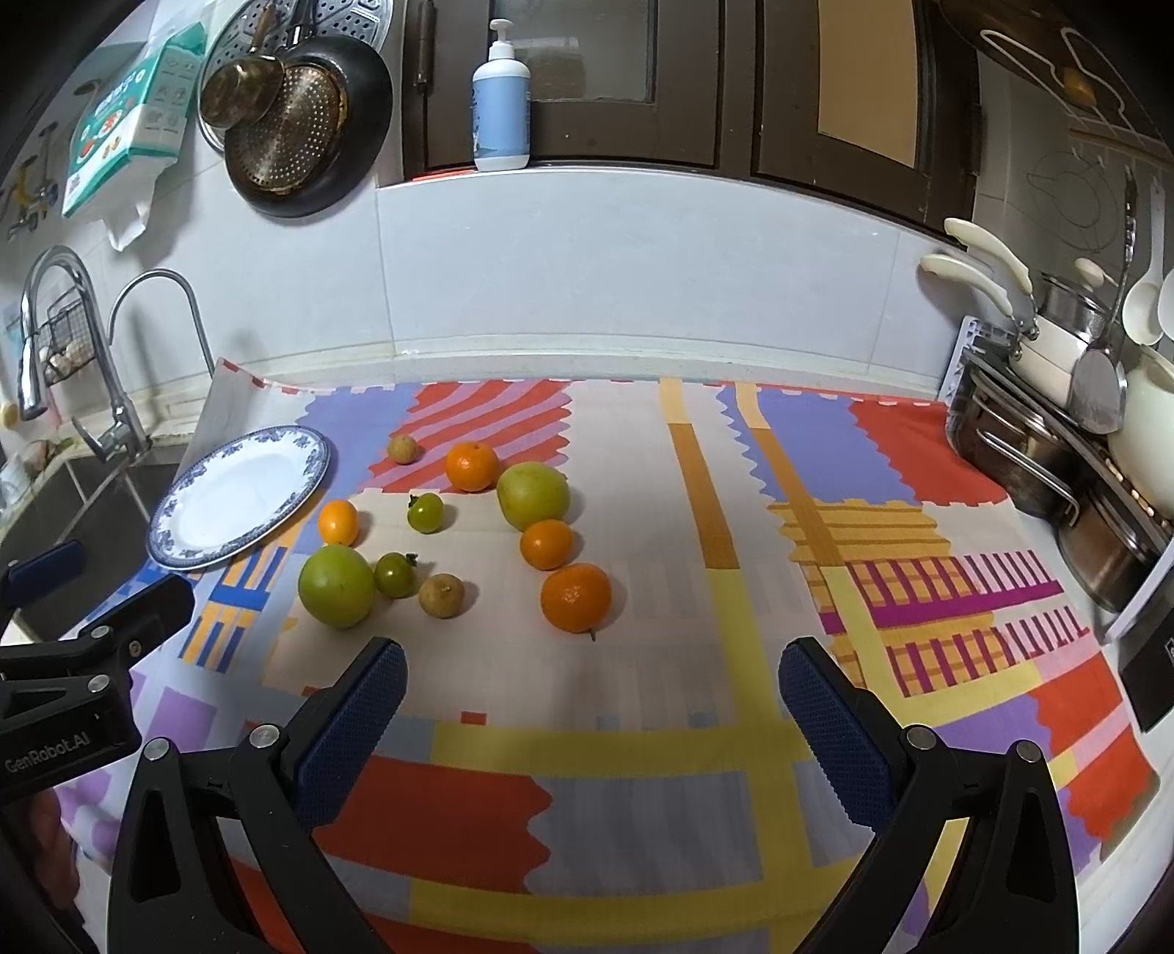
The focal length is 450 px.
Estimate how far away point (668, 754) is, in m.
0.200
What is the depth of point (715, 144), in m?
0.385
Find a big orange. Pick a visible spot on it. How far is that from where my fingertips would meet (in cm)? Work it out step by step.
Where the fingertips would meet: at (597, 630), depth ≈ 12.9 cm
Big orange: at (470, 465), depth ≈ 33.9 cm
Ahead = object depth - fingertip depth = 33.9 - 12.9 = 21.0 cm
Right of the fingertips ≈ -9.6 cm
Down from the fingertips ≈ -6.7 cm
Distance = √(ahead² + right² + down²) = √(21.0² + (-9.6)² + (-6.7)²) = 24.0 cm
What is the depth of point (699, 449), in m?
0.414
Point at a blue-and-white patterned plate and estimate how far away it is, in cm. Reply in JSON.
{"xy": [250, 485], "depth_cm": 35.7}
